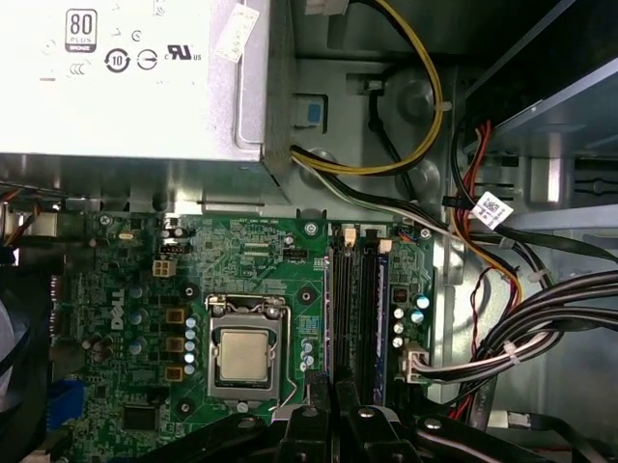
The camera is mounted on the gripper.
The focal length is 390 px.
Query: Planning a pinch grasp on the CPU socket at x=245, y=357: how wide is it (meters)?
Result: 0.044 meters
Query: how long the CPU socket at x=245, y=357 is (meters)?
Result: 0.066 meters or so.
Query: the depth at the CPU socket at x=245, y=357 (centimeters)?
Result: I'd say 23.8 centimeters.
